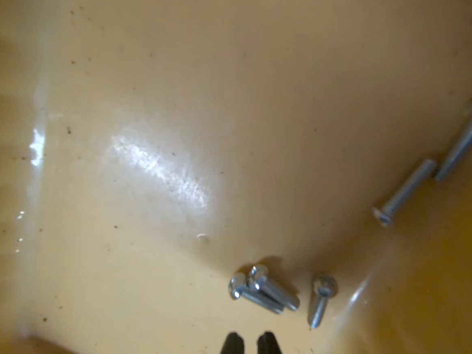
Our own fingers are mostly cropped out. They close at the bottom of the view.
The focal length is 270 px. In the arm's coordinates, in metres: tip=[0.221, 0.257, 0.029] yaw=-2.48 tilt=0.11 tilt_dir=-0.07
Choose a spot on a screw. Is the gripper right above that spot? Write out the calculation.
Screw: pixel (324, 285)
Going straight down, the gripper lands at: (241, 301)
Offset right in the picture: about 0.033 m
Offset up in the picture: about 0.011 m
Picture right, in the arm's axes = (cos(yaw), sin(yaw)) = (cos(-2.48), sin(-2.48)) = (-0.789, -0.614)
Picture up, in the arm's axes = (-sin(yaw), cos(yaw)) = (0.614, -0.789)
Move = offset right * picture right + offset up * picture up = 0.033 * (-0.789, -0.614) + 0.011 * (0.614, -0.789) = (-0.019, -0.029) m
New position = tip + move = (0.221, 0.257) + (-0.019, -0.029) = (0.202, 0.228) m
Length of the move = sqrt((-0.019)^2 + (-0.029)^2) = 0.035 m
Lined up (within 0.02 m)? 0.035 >= 0.02, so no
